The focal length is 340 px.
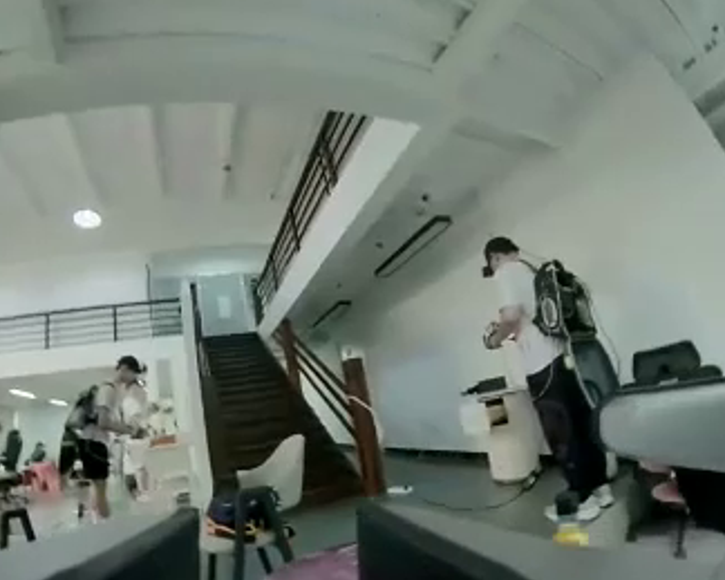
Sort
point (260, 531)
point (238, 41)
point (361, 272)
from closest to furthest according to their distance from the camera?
point (260, 531)
point (238, 41)
point (361, 272)

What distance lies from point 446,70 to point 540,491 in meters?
2.748

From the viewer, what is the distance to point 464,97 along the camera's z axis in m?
1.989

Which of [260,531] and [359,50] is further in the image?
[359,50]

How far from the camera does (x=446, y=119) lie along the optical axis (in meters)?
2.058

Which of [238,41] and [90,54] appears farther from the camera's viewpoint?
[238,41]

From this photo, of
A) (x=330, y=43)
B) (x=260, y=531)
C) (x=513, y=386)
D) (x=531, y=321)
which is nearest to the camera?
(x=260, y=531)

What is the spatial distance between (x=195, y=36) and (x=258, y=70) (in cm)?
36.8

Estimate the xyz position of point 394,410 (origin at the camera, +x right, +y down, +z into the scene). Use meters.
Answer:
(0.501, 1.673, 4.619)

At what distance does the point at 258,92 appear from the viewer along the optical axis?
58.38 inches

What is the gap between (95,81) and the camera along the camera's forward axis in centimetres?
106.9

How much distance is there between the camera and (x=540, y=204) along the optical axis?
278.2 cm

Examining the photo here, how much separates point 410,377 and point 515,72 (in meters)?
3.419

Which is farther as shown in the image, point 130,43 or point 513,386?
point 513,386

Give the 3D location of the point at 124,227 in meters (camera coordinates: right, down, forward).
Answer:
(-4.338, -1.339, 5.296)

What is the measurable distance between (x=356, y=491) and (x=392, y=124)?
3.130m

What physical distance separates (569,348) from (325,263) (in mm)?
2474

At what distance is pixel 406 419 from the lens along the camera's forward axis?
4.407 meters

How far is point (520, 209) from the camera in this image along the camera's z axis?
9.687 ft

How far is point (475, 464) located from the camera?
3.225 metres

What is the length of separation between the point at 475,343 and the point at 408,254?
1.120 metres

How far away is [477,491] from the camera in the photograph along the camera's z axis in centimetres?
245.0

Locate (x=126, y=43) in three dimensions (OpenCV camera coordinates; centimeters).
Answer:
(-96.9, -118.3, 114.4)
